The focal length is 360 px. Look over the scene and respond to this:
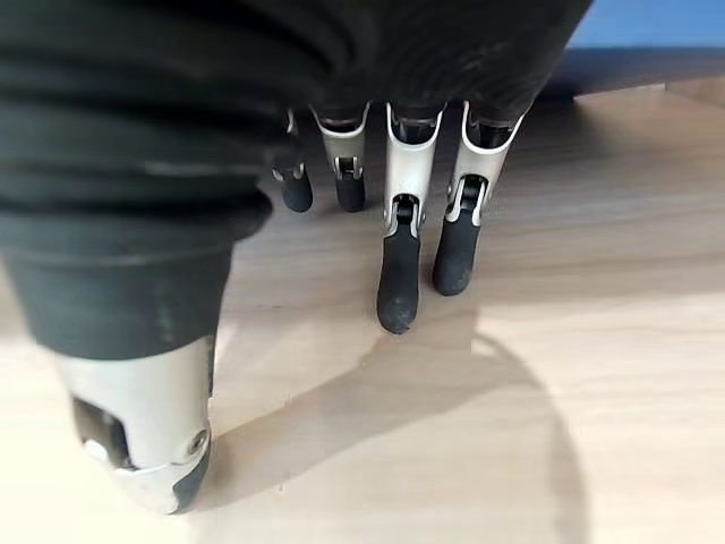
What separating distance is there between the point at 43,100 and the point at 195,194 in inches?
0.79

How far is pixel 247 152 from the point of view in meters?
0.070

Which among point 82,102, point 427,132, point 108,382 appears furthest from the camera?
point 427,132

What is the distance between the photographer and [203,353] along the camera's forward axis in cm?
6.9

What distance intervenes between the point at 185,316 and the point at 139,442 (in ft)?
0.100

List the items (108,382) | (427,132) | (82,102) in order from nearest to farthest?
(82,102)
(108,382)
(427,132)

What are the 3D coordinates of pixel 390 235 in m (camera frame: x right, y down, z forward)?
(0.019, -0.023, 0.156)

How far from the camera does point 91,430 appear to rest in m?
0.069

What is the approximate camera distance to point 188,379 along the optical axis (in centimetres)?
6.5

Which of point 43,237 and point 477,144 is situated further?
point 477,144

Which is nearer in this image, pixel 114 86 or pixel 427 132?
pixel 114 86

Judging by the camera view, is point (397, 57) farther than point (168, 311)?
Yes

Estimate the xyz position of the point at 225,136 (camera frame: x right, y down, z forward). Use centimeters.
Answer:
(-2.2, -2.8, 6.5)

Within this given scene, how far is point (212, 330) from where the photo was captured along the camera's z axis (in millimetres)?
74

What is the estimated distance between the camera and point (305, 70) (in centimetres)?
7.2

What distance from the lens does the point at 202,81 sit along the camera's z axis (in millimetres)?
48

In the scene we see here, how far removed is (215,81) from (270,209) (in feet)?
0.105

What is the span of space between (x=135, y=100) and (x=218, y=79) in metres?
0.020

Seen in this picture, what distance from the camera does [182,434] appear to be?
0.071 m

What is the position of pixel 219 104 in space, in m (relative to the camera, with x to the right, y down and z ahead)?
(-0.022, -0.032, 0.062)

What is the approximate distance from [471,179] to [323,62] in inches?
3.67

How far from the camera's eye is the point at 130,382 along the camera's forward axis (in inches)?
2.21
